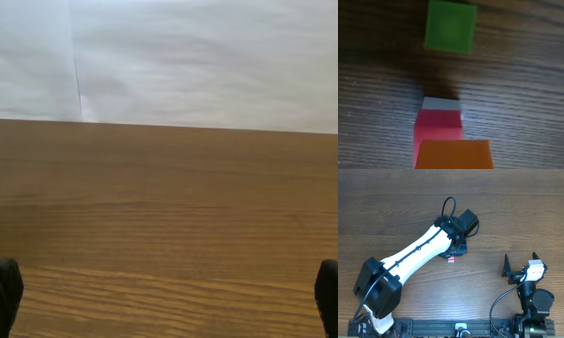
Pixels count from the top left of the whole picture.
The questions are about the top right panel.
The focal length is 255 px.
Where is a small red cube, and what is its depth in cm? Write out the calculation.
Pixel: (438, 131)
Opposite edges: (413, 131), (462, 132)
Span in the image = √((462 - 413)² + (132 - 131)²) = 49 px
Real span ≈ 2.5 cm
Depth = focal length × real span / span in the image = 255 × 2.5 / 49 = 13.0 cm
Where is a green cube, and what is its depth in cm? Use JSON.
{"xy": [451, 25], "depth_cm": 13.8}
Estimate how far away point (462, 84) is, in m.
0.176
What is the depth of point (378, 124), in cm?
18.4
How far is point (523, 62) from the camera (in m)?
0.172
